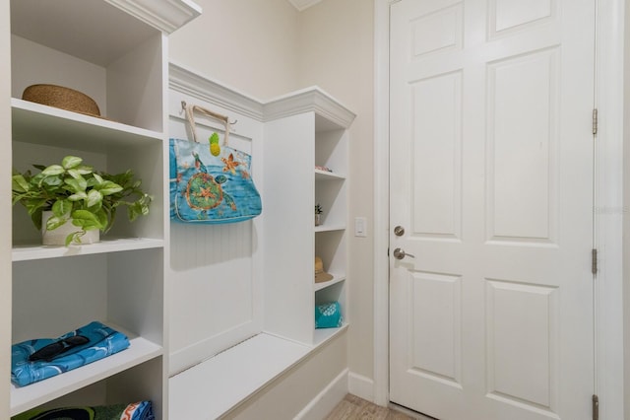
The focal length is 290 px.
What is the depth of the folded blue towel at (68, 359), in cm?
79.5
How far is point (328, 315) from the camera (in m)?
1.789
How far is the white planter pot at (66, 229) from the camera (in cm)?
74.7
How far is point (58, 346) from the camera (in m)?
0.795
